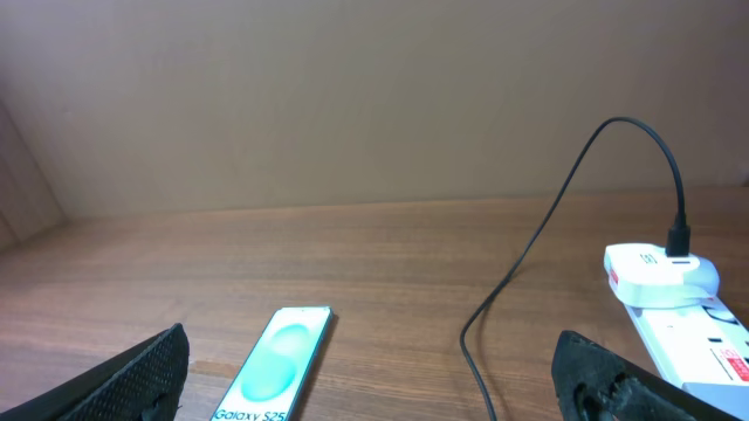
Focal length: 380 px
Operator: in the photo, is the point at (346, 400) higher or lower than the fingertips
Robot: In the photo, the point at (346, 400) appears lower than the fingertips.
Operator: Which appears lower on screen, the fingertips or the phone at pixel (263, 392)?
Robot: In the shot, the phone at pixel (263, 392) appears lower than the fingertips.
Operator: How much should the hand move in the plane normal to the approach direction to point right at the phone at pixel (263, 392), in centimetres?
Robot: Move the gripper 9.2 cm to the left and 20.3 cm down.
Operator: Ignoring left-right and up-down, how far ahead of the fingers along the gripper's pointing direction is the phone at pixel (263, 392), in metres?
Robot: About 0.155 m, forward only.
